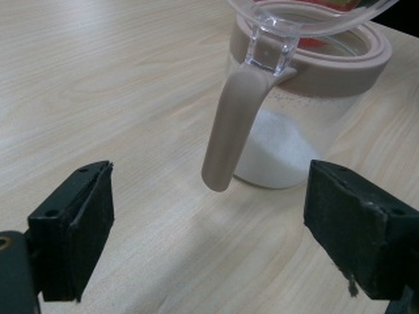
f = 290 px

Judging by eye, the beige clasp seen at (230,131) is 0.13 m from the camera.
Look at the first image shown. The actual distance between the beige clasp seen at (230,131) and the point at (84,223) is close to 0.08 m.
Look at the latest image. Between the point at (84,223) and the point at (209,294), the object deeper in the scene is the point at (209,294).
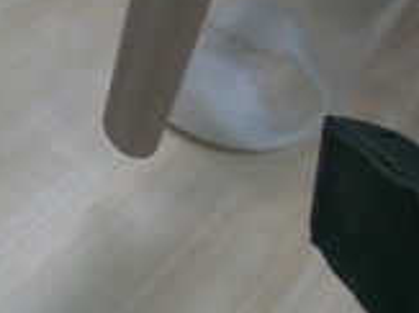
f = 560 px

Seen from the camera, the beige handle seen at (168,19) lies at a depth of 0.12 m.
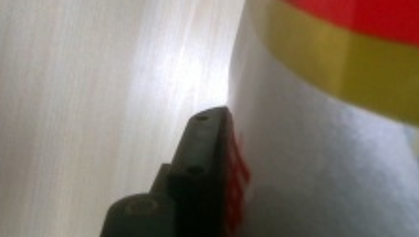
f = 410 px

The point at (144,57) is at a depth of 0.24 m.
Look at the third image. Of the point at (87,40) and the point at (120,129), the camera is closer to the point at (87,40).
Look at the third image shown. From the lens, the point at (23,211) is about 0.19 m away.
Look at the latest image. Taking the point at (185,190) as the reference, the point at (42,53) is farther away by 0.10 m.
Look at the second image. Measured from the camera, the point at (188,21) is 0.12 m away.
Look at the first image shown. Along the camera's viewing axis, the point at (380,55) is 0.14 m out.
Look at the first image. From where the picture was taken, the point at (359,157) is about 0.23 m away.
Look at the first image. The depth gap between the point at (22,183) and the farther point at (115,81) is 0.08 m.
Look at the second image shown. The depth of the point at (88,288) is 0.15 m.
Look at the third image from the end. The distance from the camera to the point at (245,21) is 0.15 m.
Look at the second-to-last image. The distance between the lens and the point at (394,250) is 0.09 m.
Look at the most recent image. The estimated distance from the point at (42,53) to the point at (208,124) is 0.11 m.
